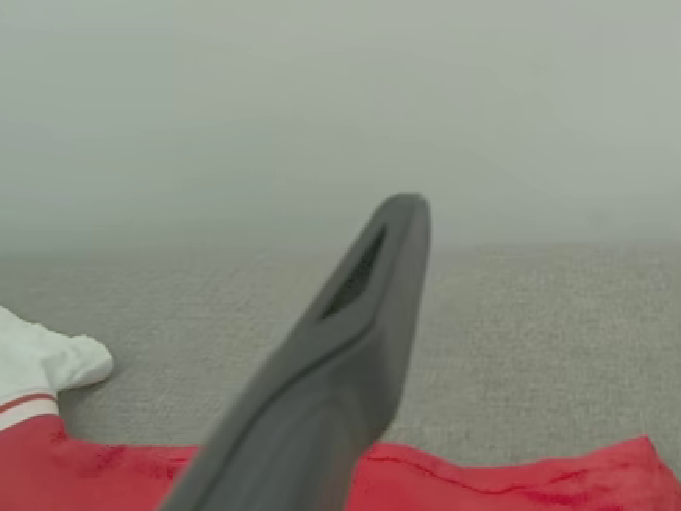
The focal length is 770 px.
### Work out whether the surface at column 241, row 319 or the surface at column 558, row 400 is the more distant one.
the surface at column 241, row 319

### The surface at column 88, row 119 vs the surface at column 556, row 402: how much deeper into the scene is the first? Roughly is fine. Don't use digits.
fifteen inches

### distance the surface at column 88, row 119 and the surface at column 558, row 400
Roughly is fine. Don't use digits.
twenty-one inches

